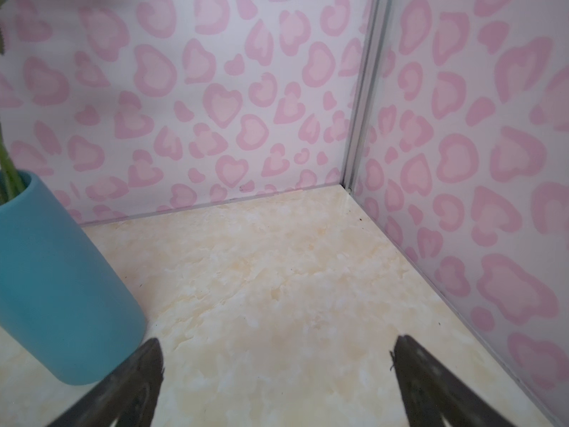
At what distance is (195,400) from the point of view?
26.0 cm

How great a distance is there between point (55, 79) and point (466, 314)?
74.7cm

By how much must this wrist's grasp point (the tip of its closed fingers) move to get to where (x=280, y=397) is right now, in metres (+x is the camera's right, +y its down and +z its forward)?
(-0.001, 0.141, 0.172)

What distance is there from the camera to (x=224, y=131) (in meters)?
0.487

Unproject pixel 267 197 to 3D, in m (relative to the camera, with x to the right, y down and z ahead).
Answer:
(-0.039, -0.034, 0.556)

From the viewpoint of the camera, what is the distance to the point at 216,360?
11.47 inches

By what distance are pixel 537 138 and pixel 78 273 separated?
50.4cm

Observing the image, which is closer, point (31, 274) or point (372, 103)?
point (31, 274)

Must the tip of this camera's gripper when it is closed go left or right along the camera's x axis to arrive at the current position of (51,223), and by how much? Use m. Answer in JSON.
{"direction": "left", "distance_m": 0.182}

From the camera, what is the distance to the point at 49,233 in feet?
0.603

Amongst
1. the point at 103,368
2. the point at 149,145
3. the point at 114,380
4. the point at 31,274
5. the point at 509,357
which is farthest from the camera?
the point at 149,145

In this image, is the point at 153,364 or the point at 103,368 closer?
the point at 153,364

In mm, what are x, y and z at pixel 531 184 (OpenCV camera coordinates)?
(301, -33, 299)

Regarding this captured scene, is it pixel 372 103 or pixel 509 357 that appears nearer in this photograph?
pixel 509 357

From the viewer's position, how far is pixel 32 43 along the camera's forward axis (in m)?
0.336

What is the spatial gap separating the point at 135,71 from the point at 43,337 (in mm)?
374

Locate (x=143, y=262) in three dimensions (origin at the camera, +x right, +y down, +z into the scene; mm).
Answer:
(-241, 79, 401)

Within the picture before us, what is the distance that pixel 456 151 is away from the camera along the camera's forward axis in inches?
14.91

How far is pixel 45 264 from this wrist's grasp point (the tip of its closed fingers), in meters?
0.205

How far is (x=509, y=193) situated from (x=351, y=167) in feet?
1.060

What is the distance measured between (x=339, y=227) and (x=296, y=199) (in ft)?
0.401

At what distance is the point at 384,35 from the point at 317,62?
0.128m

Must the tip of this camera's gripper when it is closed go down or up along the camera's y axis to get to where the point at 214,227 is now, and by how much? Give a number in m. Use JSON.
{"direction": "up", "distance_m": 0.025}

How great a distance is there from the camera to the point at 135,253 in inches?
16.32

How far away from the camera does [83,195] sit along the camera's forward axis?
18.28 inches

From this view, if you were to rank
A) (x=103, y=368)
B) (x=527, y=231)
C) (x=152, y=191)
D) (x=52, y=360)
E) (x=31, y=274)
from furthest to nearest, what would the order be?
(x=152, y=191), (x=527, y=231), (x=103, y=368), (x=52, y=360), (x=31, y=274)

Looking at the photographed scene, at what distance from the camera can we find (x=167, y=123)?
0.445m
